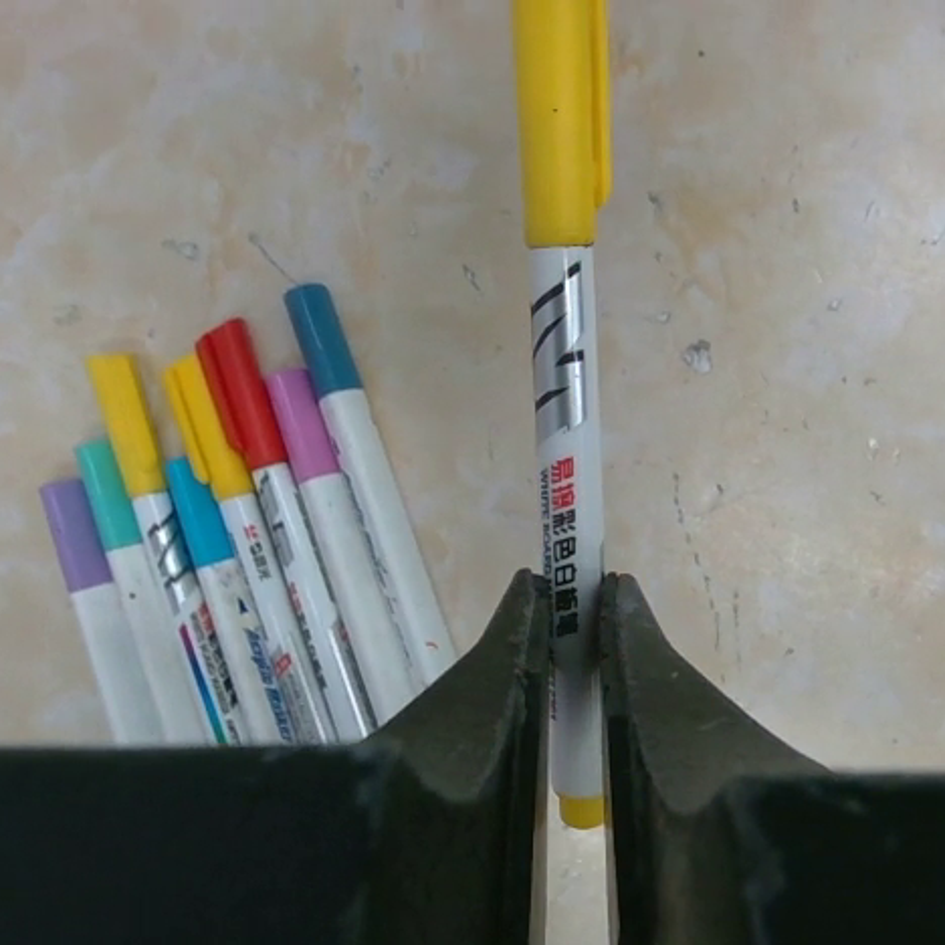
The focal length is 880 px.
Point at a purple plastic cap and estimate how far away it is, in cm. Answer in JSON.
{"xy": [85, 574], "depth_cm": 23.5}
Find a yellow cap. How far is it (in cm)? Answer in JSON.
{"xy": [110, 368], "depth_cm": 23.4}
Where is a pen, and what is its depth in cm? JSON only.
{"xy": [562, 253], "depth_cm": 12.8}
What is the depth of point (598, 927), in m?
0.24
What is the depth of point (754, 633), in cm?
23.8
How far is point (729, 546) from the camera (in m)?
0.24
